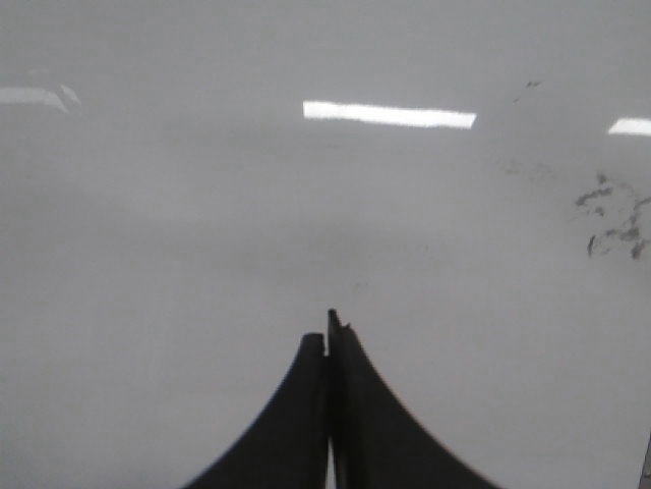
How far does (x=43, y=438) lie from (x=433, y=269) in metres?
0.332

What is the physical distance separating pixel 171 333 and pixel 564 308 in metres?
0.284

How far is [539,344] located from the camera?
0.360 m

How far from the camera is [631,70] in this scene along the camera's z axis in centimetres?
31.8

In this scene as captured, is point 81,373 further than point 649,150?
Yes

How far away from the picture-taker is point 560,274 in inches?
13.73

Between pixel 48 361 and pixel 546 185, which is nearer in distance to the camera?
pixel 546 185

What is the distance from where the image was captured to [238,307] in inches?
14.56

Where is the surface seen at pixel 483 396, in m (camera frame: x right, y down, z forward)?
(0.120, 0.121, 0.374)

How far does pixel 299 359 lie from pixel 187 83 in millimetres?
280

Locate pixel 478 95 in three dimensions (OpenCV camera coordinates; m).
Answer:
(0.101, -0.089, 0.326)

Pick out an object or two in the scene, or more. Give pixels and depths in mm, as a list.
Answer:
- whiteboard [202,254]: 362 mm

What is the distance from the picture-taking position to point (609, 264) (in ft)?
1.133

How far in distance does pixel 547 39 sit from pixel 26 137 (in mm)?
350

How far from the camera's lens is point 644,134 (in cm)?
32.7

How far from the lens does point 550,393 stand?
0.367m

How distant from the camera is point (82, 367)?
0.386 m

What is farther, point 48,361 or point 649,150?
point 48,361
